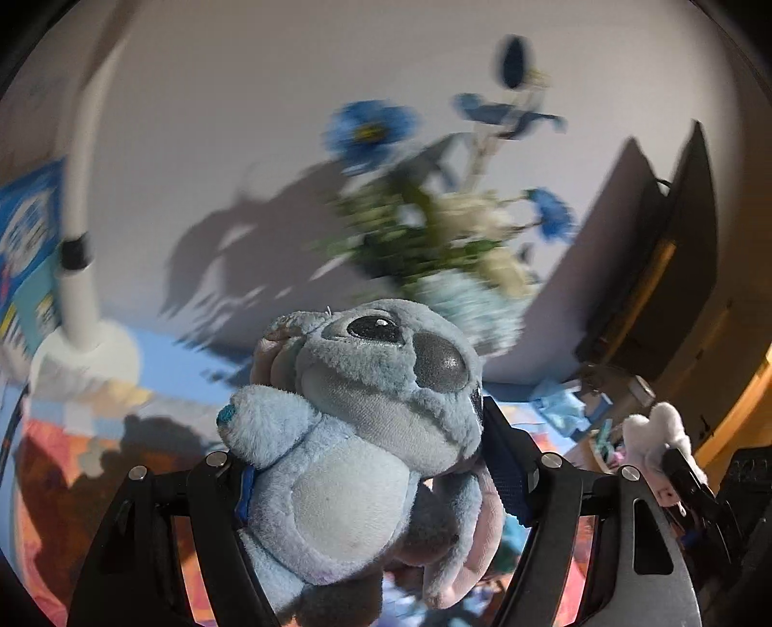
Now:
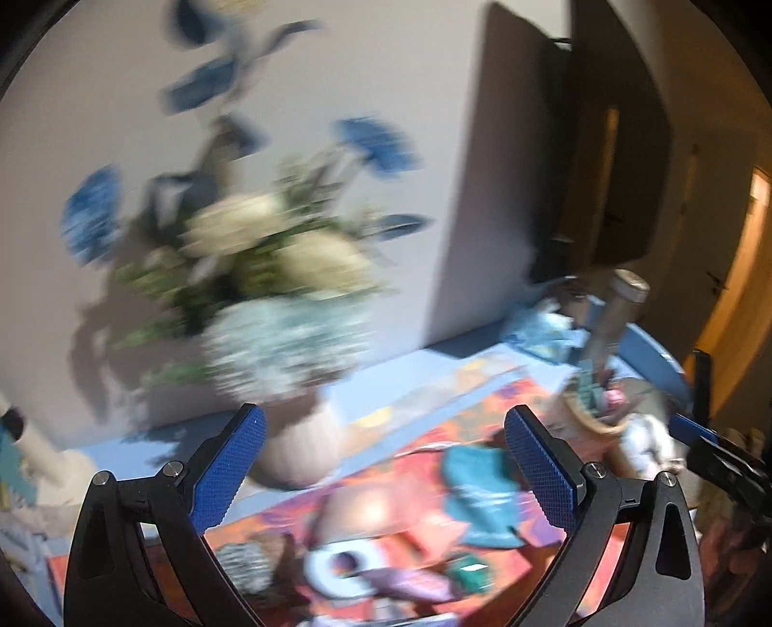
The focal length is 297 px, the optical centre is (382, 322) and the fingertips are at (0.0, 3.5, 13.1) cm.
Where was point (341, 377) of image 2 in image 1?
[487, 353]
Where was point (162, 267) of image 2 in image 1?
[393, 213]
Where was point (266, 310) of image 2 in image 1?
[472, 286]
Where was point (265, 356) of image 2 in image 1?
[468, 315]
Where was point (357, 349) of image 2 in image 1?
[506, 341]
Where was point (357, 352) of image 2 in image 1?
[505, 342]
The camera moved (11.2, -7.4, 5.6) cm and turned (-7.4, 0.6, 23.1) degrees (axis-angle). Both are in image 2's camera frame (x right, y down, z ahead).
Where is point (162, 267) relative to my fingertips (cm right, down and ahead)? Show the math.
In image 1: (393, 213)
Lens distortion: too large to triangulate
Depth ~ 15.9 cm
Right of the camera ~ -15.0 cm
Down from the camera ~ -3.7 cm
From the fingertips = (right, down, depth) - fingertips = (-15.0, -3.7, 15.9) - (0.0, 3.5, 13.1) = (-15.0, -7.2, 2.8) cm
Between the fingers? no
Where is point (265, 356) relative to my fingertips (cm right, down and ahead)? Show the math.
In image 1: (468, 315)
Lens distortion: small
Corrected for the turn = (468, 315) rotated by (7.4, -0.6, -23.1) degrees = (449, 244)
Parallax in x = 449 - 265 = 184 px
Pixels from centre = 449 - 382 = 67 px
Depth = (focal length * move right - pixels from centre * move ahead) / parallax = (297 * 11.2 - 67 * 5.6) / 184 = (3326.4 - 375.2) / 184 = 2951.2 / 184 = 16.0 cm
Right of the camera ~ -6.8 cm
Down from the camera ~ 2.0 cm
From the fingertips = (right, down, depth) - fingertips = (-6.8, 2.0, 16.0) - (0.0, 3.5, 13.1) = (-6.8, -1.5, 2.9) cm
Between the fingers? no
